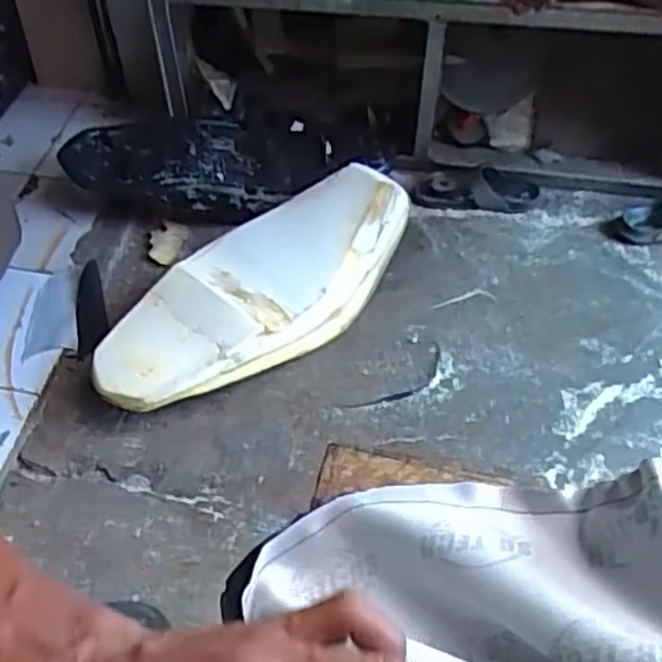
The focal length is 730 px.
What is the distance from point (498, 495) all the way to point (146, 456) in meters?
0.944

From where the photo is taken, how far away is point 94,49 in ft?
5.621

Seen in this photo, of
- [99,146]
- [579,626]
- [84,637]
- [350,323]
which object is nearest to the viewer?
[84,637]

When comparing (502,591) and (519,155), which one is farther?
(519,155)

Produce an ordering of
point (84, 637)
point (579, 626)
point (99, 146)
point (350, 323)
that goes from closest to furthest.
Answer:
point (84, 637), point (579, 626), point (350, 323), point (99, 146)

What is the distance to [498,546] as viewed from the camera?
1.208 feet

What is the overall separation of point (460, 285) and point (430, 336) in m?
0.144

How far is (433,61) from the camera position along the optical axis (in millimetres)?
1630

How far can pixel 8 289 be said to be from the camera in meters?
1.422

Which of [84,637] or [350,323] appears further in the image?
[350,323]

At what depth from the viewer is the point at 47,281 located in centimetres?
145.2

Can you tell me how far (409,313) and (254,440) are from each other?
41.3 centimetres

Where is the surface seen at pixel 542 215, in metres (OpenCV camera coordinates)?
(0.448, -0.245, 1.649)

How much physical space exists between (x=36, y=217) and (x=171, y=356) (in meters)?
0.545

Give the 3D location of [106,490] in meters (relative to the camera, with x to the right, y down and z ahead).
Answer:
(-0.377, 0.268, 1.190)

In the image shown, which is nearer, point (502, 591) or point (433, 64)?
point (502, 591)

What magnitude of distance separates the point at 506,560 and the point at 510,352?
3.538 feet

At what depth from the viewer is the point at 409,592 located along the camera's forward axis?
0.378 metres

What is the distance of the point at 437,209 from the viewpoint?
1.645 meters

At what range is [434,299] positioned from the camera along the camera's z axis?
1501 mm

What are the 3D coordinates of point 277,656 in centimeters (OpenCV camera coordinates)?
(-1.9, 11.4, 25.0)

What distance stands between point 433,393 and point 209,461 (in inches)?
16.69

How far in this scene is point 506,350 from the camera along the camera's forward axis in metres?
1.407
